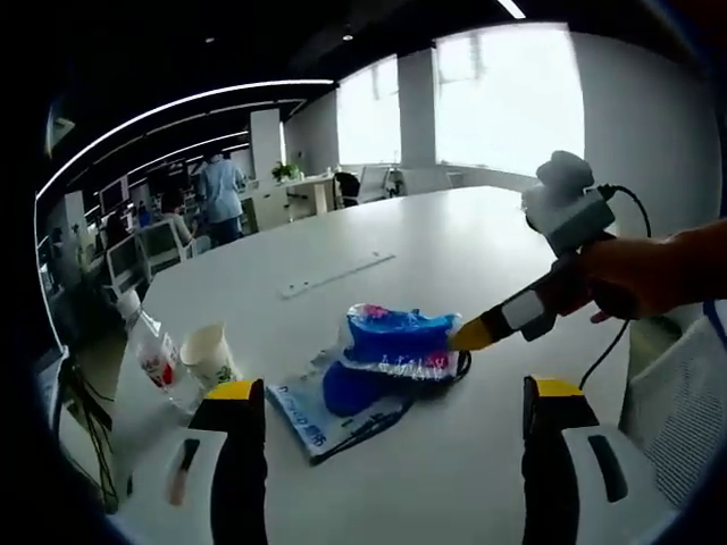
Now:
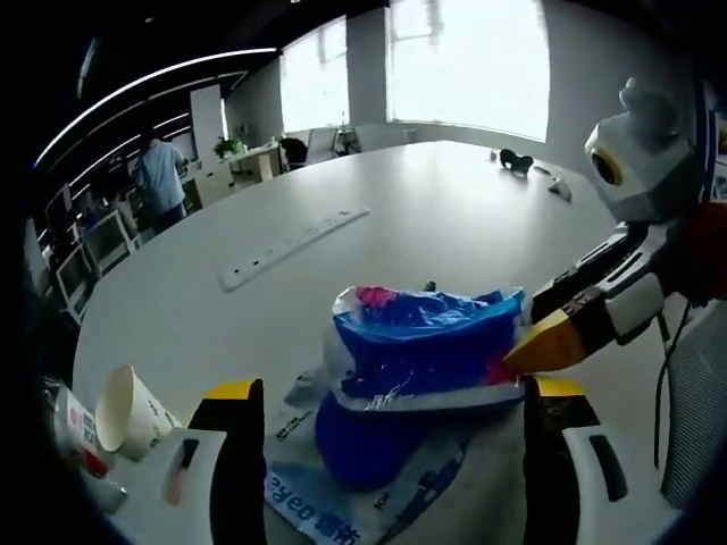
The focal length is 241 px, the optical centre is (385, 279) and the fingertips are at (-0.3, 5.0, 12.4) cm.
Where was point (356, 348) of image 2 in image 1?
[356, 333]
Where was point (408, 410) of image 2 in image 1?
[379, 371]
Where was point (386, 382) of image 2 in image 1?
[370, 354]
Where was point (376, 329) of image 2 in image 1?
[370, 325]
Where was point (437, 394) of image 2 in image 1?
[397, 367]
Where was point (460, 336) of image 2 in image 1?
[413, 335]
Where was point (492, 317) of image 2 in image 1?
[433, 327]
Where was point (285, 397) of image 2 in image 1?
[311, 360]
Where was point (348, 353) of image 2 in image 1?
[351, 336]
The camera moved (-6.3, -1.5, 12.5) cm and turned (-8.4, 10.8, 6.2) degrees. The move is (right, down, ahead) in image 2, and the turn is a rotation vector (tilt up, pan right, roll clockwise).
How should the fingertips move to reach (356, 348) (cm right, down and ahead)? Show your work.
Same point in image 1: (356, 333)
Lens distortion: small
With the camera's turn undone = (356, 333) rotated by (8.4, -10.8, -6.2) degrees = (314, 303)
Shift in y = 303 − 348 = -45 px
Pixels from centre = 303 − 279 = 24 px
Depth = (focal length × move down − pixels from centre × move ahead) / shift = (241 × (-1.5) − 24 × 12.5) / (-45) = (-361.5 − 300) / (-45) = -661.5 / (-45) = 14.7 cm
Right of the camera ≈ -1.9 cm
Down from the camera ≈ 4.3 cm
From the fingertips = (right, down, depth) − fingertips = (-1.9, 4.3, 14.7) − (-0.3, 5.0, 12.4) = (-1.6, -0.7, 2.3) cm
Between the fingers? no
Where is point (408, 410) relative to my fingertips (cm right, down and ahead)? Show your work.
Same point in image 1: (379, 371)
Lens distortion: too large to triangulate
Depth ≈ 13.2 cm
Right of the camera ≈ 1.4 cm
Down from the camera ≈ 8.1 cm
From the fingertips = (right, down, depth) − fingertips = (1.4, 8.1, 13.2) − (-0.3, 5.0, 12.4) = (1.7, 3.1, 0.8) cm
Between the fingers? no
